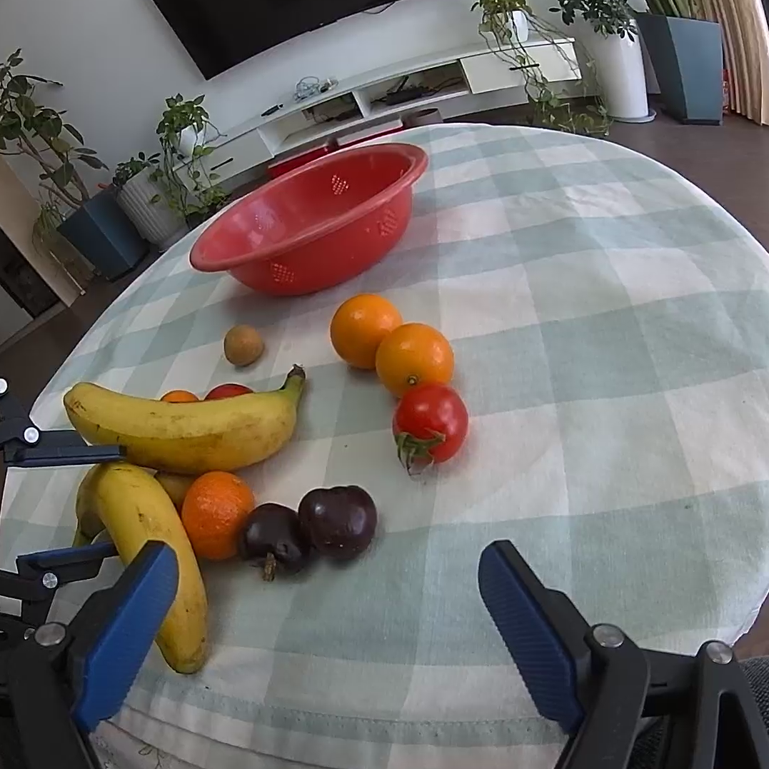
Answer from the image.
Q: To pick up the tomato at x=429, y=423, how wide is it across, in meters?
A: 0.030 meters
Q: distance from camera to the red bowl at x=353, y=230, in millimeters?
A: 238 millimeters
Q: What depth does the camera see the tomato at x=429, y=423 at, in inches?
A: 6.2 inches
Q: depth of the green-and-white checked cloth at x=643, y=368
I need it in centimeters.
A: 15.1 centimeters
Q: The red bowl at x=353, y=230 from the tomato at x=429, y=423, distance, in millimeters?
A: 141 millimeters
